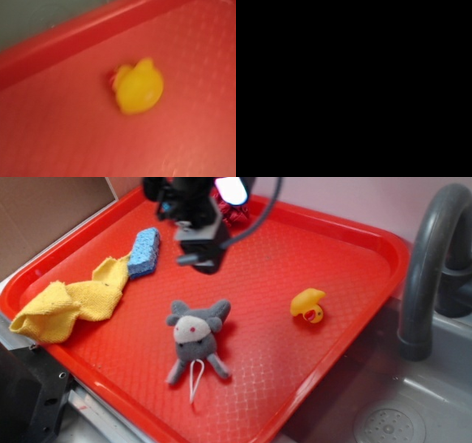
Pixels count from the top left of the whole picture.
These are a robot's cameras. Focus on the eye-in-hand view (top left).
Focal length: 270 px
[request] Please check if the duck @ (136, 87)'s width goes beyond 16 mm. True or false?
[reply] True
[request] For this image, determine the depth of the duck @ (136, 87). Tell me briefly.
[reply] The duck @ (136, 87) lies at roughly 0.155 m from the camera.
